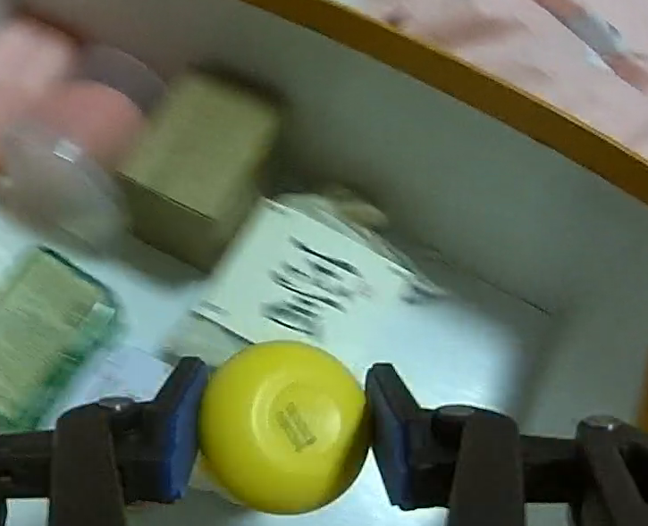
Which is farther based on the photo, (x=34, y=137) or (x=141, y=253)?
(x=141, y=253)

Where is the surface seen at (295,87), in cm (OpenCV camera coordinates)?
(-1.1, -6.7, 25.0)

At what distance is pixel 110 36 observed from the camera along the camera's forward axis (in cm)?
26.6

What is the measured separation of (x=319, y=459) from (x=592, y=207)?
161 millimetres

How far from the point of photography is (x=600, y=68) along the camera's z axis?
326 mm

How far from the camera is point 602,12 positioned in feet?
1.30

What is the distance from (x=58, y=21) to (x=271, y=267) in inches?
5.86

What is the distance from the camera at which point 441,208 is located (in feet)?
0.89

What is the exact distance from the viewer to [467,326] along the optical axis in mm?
288

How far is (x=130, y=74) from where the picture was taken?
0.26 metres

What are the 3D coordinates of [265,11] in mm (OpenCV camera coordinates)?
(-20, -89, 225)

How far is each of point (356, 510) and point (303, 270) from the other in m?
0.10

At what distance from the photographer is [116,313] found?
0.25 meters

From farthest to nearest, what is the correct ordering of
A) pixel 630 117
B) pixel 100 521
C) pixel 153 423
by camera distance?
pixel 630 117 > pixel 153 423 > pixel 100 521

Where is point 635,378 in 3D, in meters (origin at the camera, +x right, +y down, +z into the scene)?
(0.096, 0.037, 0.189)

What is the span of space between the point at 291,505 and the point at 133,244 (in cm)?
19.0

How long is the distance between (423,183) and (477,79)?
0.198 ft

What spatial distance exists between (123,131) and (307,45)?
0.266ft

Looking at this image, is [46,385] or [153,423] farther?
[46,385]

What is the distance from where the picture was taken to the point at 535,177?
23.4 cm

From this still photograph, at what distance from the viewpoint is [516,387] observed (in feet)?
0.93

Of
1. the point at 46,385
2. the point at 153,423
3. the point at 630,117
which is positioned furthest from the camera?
the point at 630,117

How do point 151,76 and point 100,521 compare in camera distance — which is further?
point 151,76
